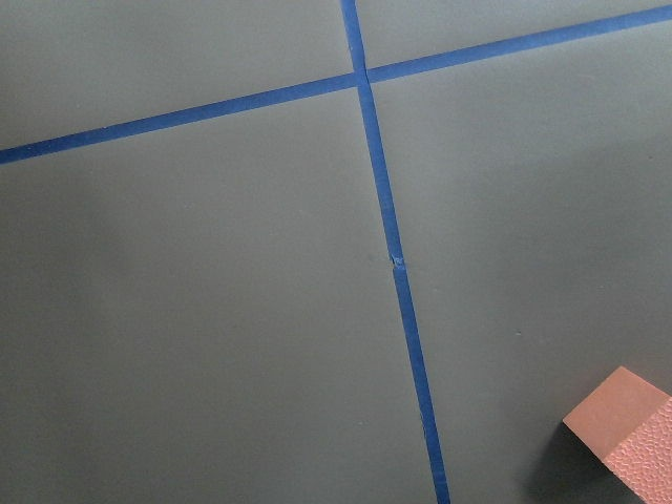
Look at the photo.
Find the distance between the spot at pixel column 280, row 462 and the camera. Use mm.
Its depth is about 372 mm.

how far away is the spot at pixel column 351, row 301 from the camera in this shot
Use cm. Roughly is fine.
Maybe 36 cm.

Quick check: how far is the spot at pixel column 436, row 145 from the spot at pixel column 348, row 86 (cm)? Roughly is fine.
Approximately 8 cm.

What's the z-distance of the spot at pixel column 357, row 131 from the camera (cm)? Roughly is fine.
Estimated at 35 cm.

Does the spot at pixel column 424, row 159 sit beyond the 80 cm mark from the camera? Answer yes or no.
No

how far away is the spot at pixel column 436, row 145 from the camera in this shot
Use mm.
It's about 348 mm away.

